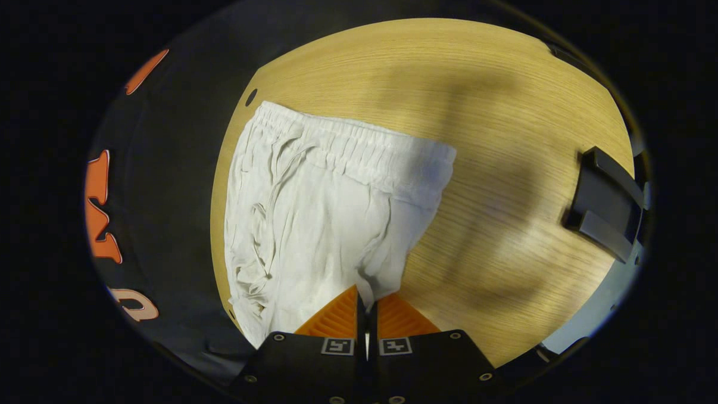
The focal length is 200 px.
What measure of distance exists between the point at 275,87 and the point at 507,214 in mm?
401

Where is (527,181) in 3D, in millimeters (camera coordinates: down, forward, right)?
(-14, 79, 98)

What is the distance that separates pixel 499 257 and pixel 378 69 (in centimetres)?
20.5

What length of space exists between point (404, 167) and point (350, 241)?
75 millimetres

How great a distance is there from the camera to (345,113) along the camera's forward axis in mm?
162

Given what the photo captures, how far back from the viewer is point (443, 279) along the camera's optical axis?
10.7cm

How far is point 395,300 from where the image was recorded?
0.353 feet

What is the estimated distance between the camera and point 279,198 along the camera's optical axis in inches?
7.84

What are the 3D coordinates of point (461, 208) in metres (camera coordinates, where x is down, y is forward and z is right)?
(0.005, 0.104, 0.062)

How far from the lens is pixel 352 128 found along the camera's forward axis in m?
0.15

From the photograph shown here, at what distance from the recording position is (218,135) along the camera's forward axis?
0.43m

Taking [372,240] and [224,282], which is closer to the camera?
[372,240]

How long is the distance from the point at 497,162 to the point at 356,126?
0.362 ft

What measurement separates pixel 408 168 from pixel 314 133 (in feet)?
0.35

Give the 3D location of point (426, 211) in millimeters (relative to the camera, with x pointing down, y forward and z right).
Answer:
(7, 116, 43)

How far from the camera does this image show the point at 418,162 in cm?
11.8

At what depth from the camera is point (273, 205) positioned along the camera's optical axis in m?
0.20

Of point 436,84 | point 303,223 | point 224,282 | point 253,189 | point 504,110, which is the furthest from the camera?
point 224,282

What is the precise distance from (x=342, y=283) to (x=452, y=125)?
16.0 cm

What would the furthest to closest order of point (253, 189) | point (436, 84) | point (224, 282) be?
1. point (224, 282)
2. point (253, 189)
3. point (436, 84)

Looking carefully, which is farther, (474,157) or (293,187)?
(293,187)

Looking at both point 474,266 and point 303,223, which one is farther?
point 303,223

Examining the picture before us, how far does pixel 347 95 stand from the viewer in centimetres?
16.3
